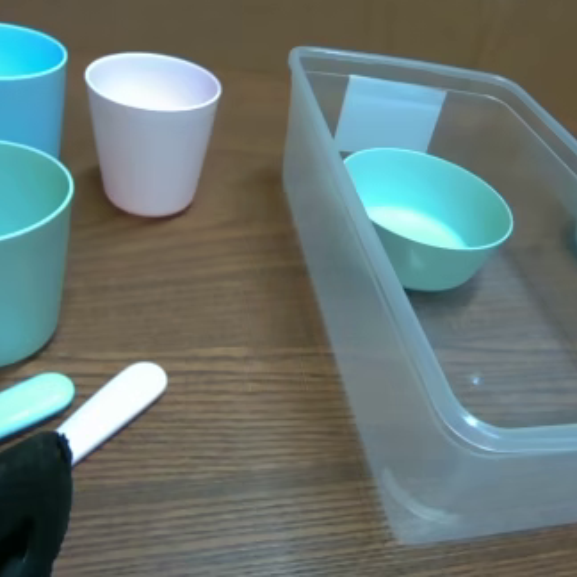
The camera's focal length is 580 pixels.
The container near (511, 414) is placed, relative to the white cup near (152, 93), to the right in this shot.
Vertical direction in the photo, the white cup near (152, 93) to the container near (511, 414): down.
